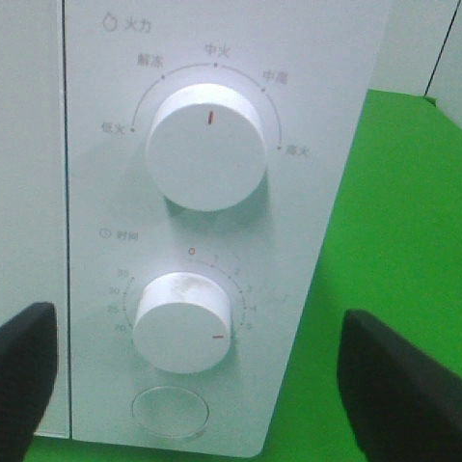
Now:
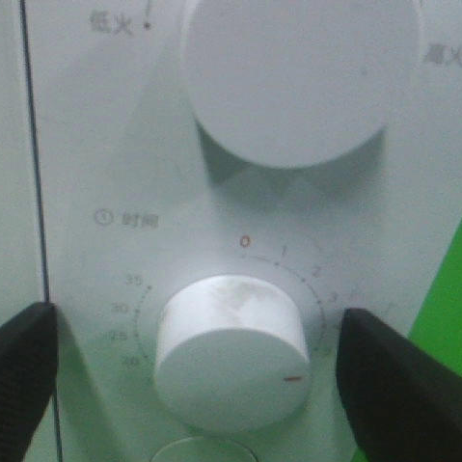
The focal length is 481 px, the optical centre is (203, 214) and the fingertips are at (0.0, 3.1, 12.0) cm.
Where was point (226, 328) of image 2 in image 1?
[175, 302]
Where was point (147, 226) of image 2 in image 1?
[131, 239]
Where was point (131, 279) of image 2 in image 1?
[122, 272]
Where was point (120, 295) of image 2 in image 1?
[114, 282]
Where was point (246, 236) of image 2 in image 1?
[192, 248]
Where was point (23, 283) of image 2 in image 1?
[53, 273]
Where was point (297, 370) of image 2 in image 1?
[220, 331]
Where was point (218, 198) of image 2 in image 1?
[174, 224]
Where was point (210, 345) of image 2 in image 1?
[166, 313]
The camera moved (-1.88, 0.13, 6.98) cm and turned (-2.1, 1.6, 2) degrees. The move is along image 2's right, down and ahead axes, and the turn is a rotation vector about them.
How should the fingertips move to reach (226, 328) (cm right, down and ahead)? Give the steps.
Match in image 1: (175, 302)
Lens distortion: small
Without the rotation = (175, 302) rotated by (2.1, -1.6, -2) degrees = (164, 285)
Parallax in x = 164 - 226 = -62 px
Pixels from centre = 164 - 203 = -39 px
Depth = (focal length * move right - pixels from centre * move ahead) / parallax = (481 * (-1.88) - (-39) * 6.98) / (-62) = (-904.28 - (-272.22)) / (-62) = -632.06 / (-62) = 10.2 cm
Right of the camera = (x - centre x) * depth / focal length = (226 - 203) * 10.2 / 481 = 0.5 cm
Down from the camera = (y - centre y) * depth / focal length = (328 - 214) * 10.2 / 481 = 2.4 cm
From the fingertips = (right, down, depth) - fingertips = (0.5, 2.4, 10.2) - (0.0, 3.1, 12.0) = (0.5, -0.7, -1.8) cm
Between the fingers? maybe
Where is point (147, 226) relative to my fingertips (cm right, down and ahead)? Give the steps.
Match in image 1: (131, 239)
Lens distortion: small
Without the rotation = (131, 239) rotated by (2.1, -1.6, -2) degrees = (118, 224)
Parallax in x = 118 - 147 = -29 px
Pixels from centre = 118 - 203 = -85 px
Depth = (focal length * move right - pixels from centre * move ahead) / parallax = (481 * (-1.88) - (-85) * 6.98) / (-29) = (-904.28 - (-593.3)) / (-29) = -310.98 / (-29) = 10.7 cm
Right of the camera = (x - centre x) * depth / focal length = (147 - 203) * 10.7 / 481 = -1.2 cm
Down from the camera = (y - centre y) * depth / focal length = (226 - 214) * 10.7 / 481 = 0.3 cm
From the fingertips = (right, down, depth) - fingertips = (-1.2, 0.3, 10.7) - (0.0, 3.1, 12.0) = (-1.2, -2.8, -1.3) cm
Between the fingers? no
